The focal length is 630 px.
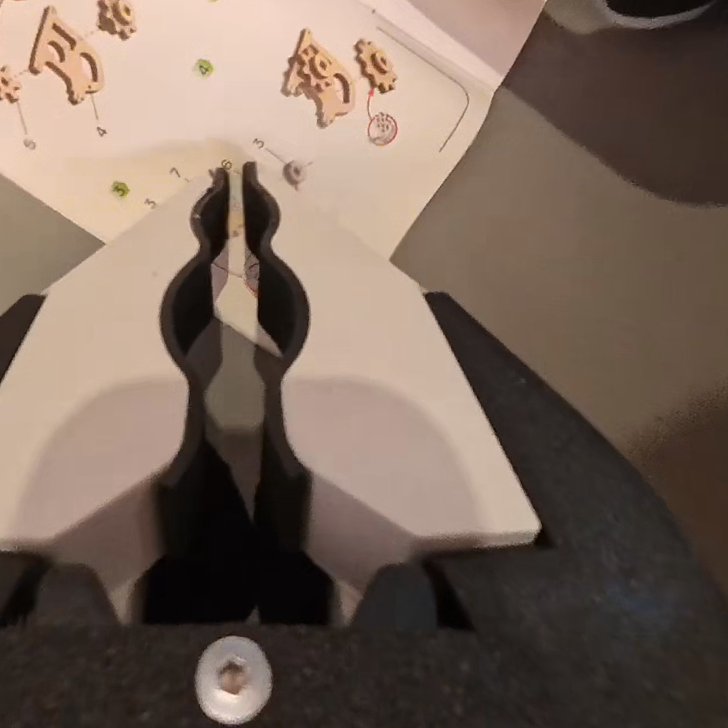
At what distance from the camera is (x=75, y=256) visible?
0.14 m

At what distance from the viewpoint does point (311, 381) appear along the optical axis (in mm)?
84

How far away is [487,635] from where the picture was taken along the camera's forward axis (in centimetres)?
6.5

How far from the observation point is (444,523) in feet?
0.24

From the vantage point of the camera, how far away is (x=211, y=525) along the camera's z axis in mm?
158

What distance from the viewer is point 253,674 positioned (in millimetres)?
57

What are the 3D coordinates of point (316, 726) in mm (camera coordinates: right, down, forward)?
(-5, 26, 54)

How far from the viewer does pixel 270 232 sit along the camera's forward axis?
111mm

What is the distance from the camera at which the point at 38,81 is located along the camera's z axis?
0.13 metres

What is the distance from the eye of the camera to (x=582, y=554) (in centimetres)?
7.3
